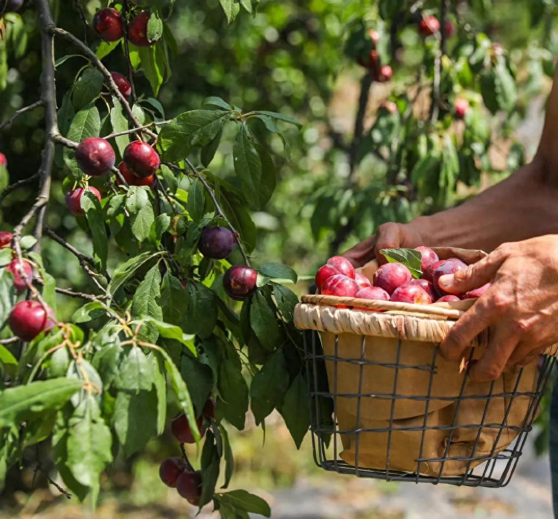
the red skin plum at (x=31, y=319)_width: 4.2 centimetres.
gripper opening for the green leaf at (x=88, y=445): 3.9 centimetres.
the green leaf at (x=88, y=445) longest visible dimension: 9.3 centimetres.
the leaf tucked in basket at (x=405, y=259) range from camera: 140.0 centimetres.
